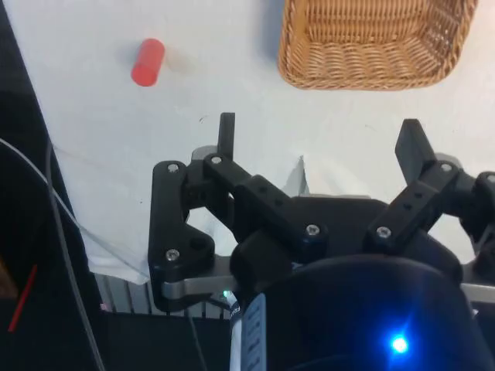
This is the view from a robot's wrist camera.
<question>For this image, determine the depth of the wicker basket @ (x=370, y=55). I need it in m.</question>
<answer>Somewhere near 0.55 m.</answer>
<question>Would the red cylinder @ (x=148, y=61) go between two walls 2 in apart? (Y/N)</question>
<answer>Y</answer>
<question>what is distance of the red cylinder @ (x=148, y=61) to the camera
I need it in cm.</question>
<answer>The depth is 54 cm.</answer>
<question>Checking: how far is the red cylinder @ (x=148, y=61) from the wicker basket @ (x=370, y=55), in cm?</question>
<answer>Around 25 cm, point to point.</answer>
